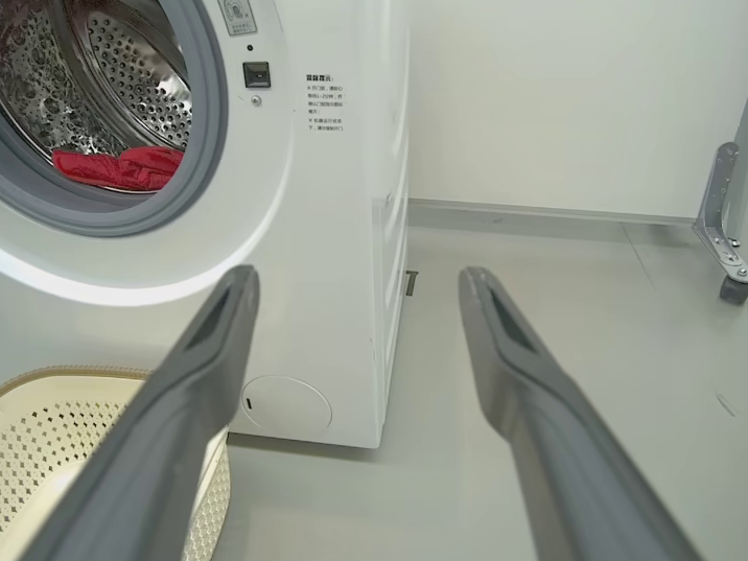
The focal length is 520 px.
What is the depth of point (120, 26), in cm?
74.9
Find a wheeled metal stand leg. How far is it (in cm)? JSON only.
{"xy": [740, 278], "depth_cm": 80.3}
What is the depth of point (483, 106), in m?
0.912
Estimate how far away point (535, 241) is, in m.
1.034
